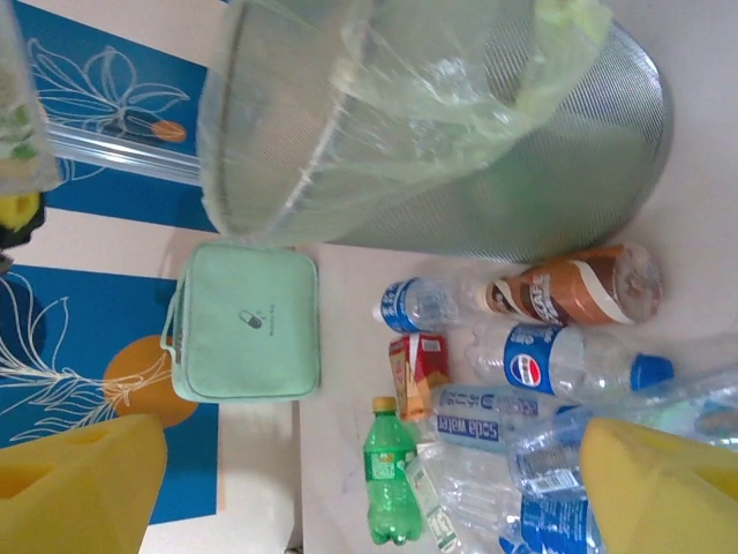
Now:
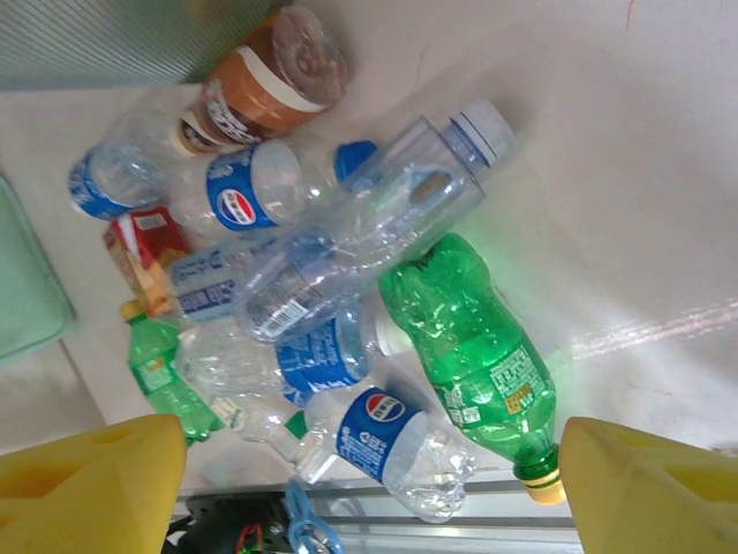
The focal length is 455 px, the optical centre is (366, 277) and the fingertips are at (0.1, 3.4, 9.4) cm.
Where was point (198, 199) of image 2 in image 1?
[494, 351]
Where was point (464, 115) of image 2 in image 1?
out of view
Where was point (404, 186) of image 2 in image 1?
[694, 409]
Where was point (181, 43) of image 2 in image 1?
[519, 246]
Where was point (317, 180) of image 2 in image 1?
[608, 375]
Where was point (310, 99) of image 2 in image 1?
[627, 315]
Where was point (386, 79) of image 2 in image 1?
[698, 314]
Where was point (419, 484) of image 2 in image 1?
out of view
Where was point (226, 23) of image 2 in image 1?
[560, 242]
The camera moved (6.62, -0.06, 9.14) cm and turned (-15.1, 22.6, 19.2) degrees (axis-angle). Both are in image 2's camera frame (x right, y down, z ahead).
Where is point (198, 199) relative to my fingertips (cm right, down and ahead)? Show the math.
Match in image 1: (494, 351)
Lens distortion: small
Without the rotation = (494, 351) rotated by (15.1, -22.6, -19.2) degrees = (310, 216)
Parallax in x = 310 − 198 = 112 px
Pixels from centre = 310 − 366 = -56 px
Depth = (focal length × move right − pixels from centre × move ahead) ÷ parallax = (455 × 6.62 − (-56) × 9.14) ÷ 112 = (3012.1 − (-511.84)) ÷ 112 = 3523.94 ÷ 112 = 31.5 cm
Right of the camera = (x − centre x) × depth ÷ focal length = (198 − 366) × 31.5 ÷ 455 = -11.6 cm
Down from the camera = (y − centre y) × depth ÷ focal length = (199 − 277) × 31.5 ÷ 455 = -5.4 cm
Offset = (right, down, depth) − fingertips = (-11.6, -5.4, 31.5) − (0.1, 3.4, 9.4) = (-11.7, -8.8, 22.1) cm
If I closed now, would that point be between the fingertips? no
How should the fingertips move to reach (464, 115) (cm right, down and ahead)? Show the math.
Match in image 1: out of view, so can't triangulate
Estimated depth ≈ 22.4 cm
Right of the camera = (x − centre x) × depth ÷ focal length = (464 − 366) × 22.4 ÷ 455 = 4.8 cm
Down from the camera = (y − centre y) × depth ÷ focal length = (115 − 277) × 22.4 ÷ 455 = -8.0 cm
Offset = (right, down, depth) − fingertips = (4.8, -8.0, 22.4) − (0.1, 3.4, 9.4) = (4.7, -11.4, 13.0) cm
If I closed now, would that point be between the fingertips? no
